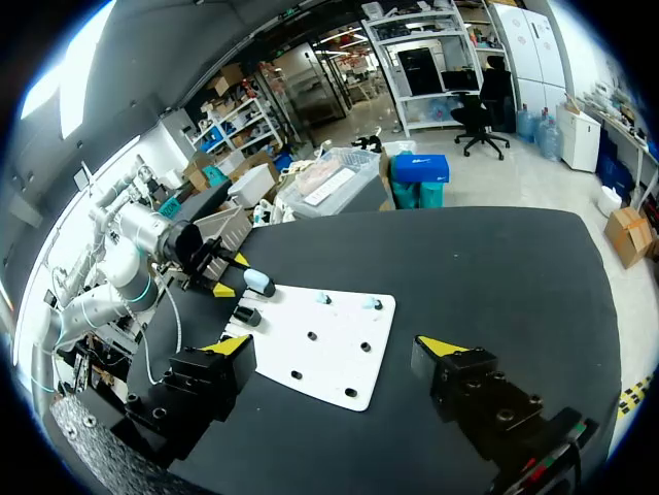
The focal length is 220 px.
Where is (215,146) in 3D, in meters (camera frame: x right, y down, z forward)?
(-2.416, -2.286, 3.532)

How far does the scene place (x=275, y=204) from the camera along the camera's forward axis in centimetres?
113.4

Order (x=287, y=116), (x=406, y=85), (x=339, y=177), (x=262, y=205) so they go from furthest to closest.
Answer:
1. (x=287, y=116)
2. (x=406, y=85)
3. (x=262, y=205)
4. (x=339, y=177)

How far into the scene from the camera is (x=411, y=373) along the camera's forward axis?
8.45 inches

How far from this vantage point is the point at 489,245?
27.7 centimetres

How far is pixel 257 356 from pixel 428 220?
1.222 feet

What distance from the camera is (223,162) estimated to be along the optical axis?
2.524 m

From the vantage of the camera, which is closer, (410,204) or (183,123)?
(410,204)

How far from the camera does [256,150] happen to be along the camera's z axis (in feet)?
11.446

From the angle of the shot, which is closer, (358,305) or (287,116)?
(358,305)

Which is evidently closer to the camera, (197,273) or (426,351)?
(426,351)

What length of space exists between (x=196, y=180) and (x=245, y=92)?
1643 mm

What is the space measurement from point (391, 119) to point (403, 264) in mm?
3978

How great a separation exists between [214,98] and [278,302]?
15.281ft

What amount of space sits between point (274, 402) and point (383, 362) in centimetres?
16.3

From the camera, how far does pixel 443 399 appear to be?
6.2 cm

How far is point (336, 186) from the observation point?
81.1cm

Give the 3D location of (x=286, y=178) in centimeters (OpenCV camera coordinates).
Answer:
(-28.5, -48.2, 122.7)

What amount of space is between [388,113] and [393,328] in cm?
442.2

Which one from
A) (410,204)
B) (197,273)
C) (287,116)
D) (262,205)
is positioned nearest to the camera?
(197,273)

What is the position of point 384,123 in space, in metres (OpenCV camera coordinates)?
(0.895, -2.407, 3.244)

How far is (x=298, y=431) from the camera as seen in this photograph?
210mm

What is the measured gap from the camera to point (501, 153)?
1.442 metres
